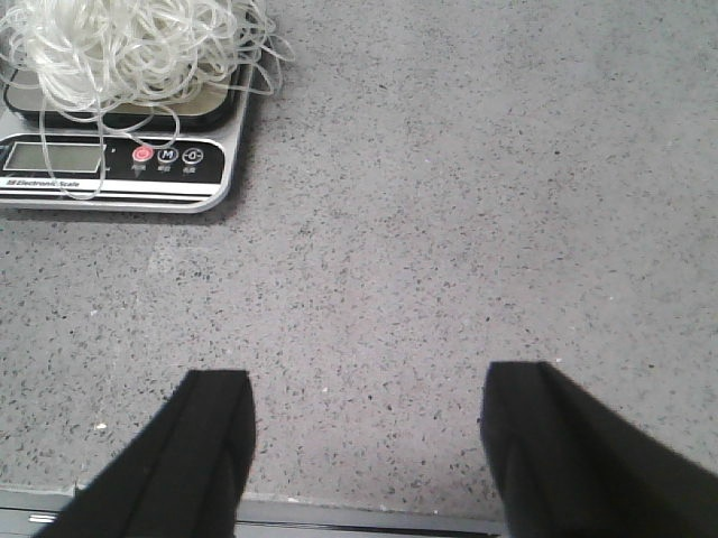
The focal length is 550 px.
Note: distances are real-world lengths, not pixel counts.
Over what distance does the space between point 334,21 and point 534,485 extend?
1.350 feet

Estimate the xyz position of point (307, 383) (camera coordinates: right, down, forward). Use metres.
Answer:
(-0.023, 0.063, 0.272)

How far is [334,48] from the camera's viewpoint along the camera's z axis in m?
0.412

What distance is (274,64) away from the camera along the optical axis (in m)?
0.402

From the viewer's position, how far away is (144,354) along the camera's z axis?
28.0 centimetres

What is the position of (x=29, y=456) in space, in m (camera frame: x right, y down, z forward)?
(-0.148, 0.091, 0.254)

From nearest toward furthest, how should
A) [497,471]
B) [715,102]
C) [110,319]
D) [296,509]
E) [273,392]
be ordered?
1. [497,471]
2. [296,509]
3. [273,392]
4. [110,319]
5. [715,102]

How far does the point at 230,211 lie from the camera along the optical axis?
329 millimetres

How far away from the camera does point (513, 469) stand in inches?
3.55

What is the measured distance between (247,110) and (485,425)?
0.960ft

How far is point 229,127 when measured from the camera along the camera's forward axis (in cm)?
33.7

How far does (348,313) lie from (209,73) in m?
0.174

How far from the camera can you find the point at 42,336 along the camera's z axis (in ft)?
0.937

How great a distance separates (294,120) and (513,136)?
14.5cm

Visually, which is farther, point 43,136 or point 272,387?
point 43,136

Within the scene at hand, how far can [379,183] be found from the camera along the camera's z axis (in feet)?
1.119

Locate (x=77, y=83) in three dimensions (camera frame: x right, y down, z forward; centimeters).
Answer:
(-15.4, -9.5, 30.8)

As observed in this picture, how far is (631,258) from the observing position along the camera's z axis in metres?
0.311

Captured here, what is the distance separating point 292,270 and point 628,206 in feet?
0.664

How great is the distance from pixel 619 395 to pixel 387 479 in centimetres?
11.9

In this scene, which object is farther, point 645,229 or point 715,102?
point 715,102

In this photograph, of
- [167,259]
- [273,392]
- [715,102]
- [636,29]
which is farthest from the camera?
[636,29]
